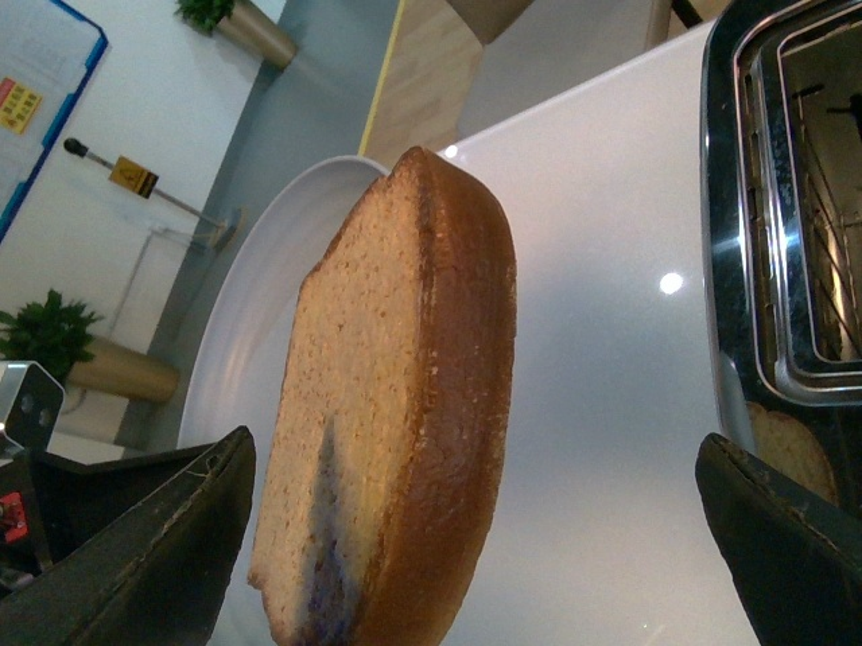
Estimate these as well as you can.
1. How far does the camera sit from the bread seen at (384,470), in millimeters?
Roughly 85 mm from the viewpoint.
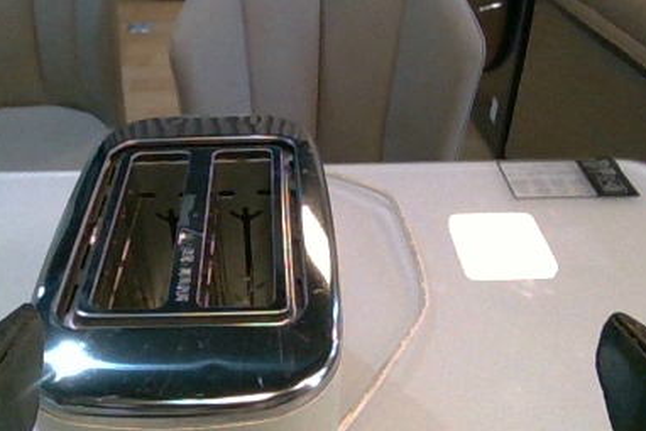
2. How far does the camera sit from the toaster seen at (186,293), in millimeters?
Roughly 328 mm from the viewpoint.
